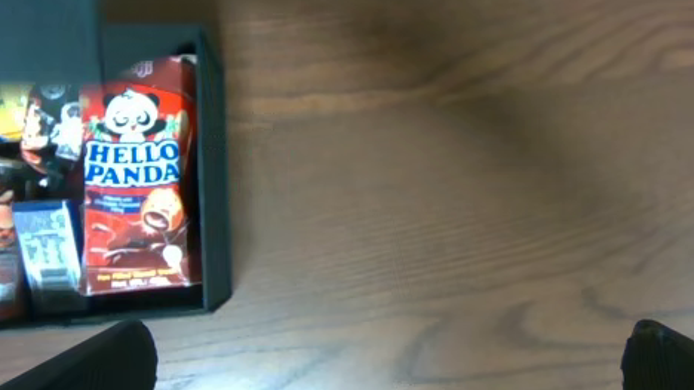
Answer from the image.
Operator: What forward advance puts the fingertips level with the Hello Panda pouch at pixel (135,110)?
A) 48 cm B) 105 cm C) 22 cm
Robot: C) 22 cm
Operator: Figure out whether the Hello Panda pouch at pixel (135,110) lies left or right of the hand.
A) left B) right
Robot: A) left
